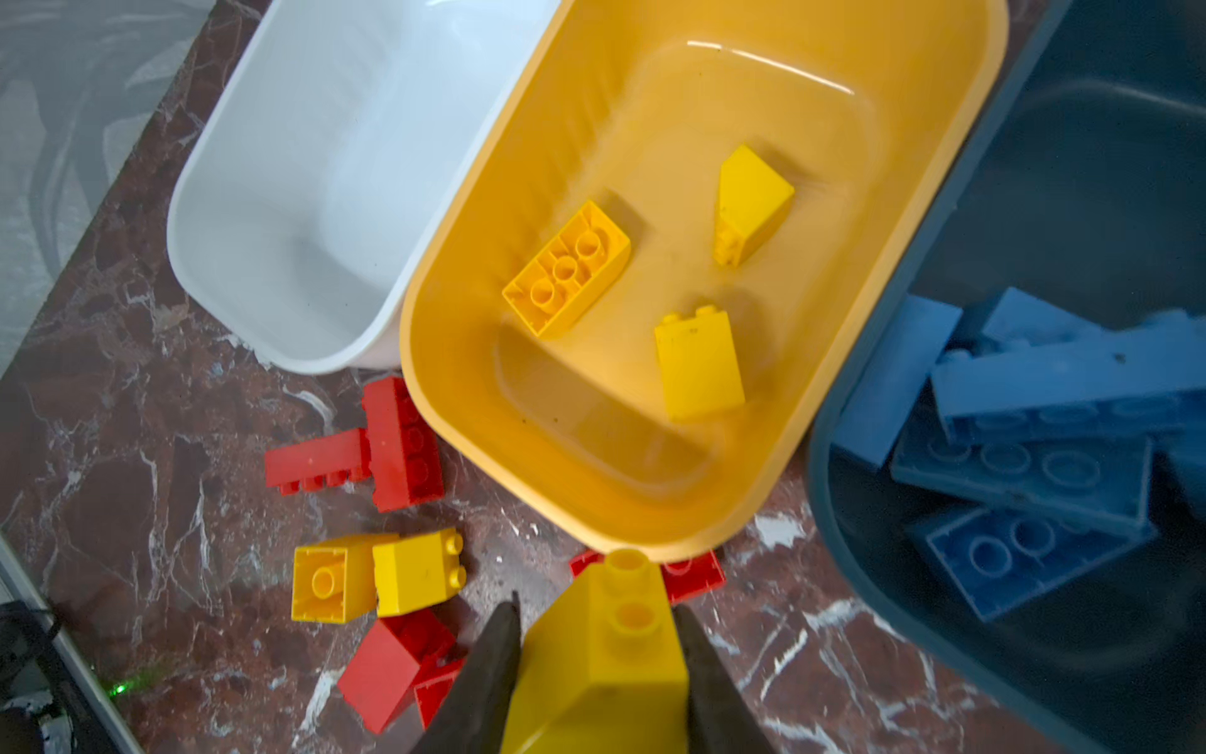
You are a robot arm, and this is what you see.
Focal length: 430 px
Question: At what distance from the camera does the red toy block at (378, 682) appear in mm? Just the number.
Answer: 205

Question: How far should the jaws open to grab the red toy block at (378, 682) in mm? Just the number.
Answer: 33

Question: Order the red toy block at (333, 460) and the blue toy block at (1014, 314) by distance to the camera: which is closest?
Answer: blue toy block

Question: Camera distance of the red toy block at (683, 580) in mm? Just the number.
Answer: 187

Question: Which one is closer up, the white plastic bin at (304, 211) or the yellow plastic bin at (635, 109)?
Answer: yellow plastic bin

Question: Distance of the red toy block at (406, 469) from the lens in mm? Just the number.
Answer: 217

